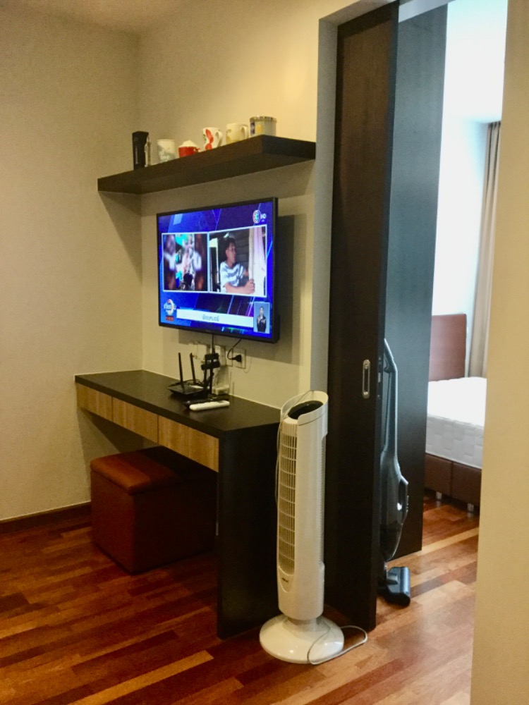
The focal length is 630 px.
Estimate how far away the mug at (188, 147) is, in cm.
280.2
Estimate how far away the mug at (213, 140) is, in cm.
261.0
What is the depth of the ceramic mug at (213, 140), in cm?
261.0
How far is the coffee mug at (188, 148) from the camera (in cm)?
280.2
